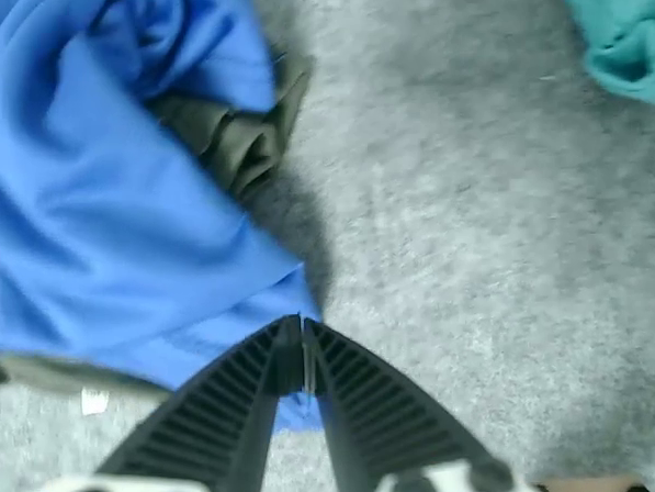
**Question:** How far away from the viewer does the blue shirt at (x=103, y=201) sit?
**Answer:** 17.2 cm

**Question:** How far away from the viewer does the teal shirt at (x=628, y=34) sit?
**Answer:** 17.6 cm

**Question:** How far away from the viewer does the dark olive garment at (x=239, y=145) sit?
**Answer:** 20.1 cm

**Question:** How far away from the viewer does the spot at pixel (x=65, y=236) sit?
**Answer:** 17.2 cm

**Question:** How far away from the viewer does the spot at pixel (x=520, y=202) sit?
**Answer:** 22.6 cm

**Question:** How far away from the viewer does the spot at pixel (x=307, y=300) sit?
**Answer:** 21.3 cm

